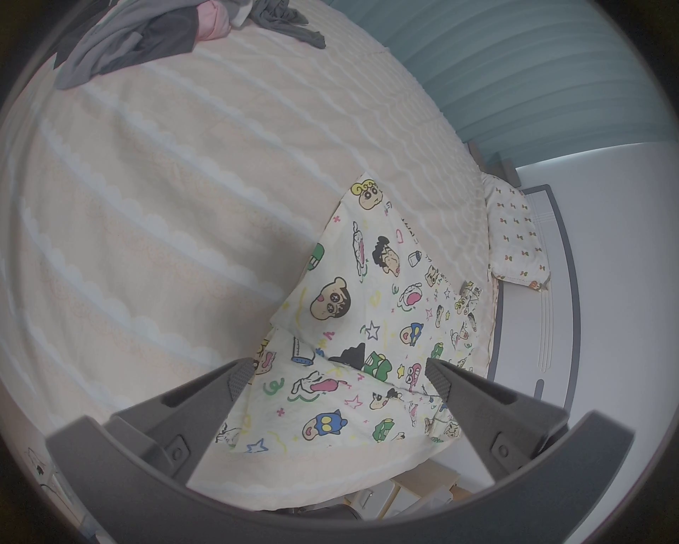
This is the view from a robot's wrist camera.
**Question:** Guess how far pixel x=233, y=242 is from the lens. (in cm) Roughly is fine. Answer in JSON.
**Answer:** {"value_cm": 15}

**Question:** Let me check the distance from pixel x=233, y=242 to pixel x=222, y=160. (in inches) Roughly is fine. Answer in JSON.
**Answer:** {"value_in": 3}

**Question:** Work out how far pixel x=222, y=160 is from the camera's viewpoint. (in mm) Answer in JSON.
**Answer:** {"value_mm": 146}

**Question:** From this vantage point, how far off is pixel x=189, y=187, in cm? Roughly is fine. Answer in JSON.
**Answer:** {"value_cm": 13}

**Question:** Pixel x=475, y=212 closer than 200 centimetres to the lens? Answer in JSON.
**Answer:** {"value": true}

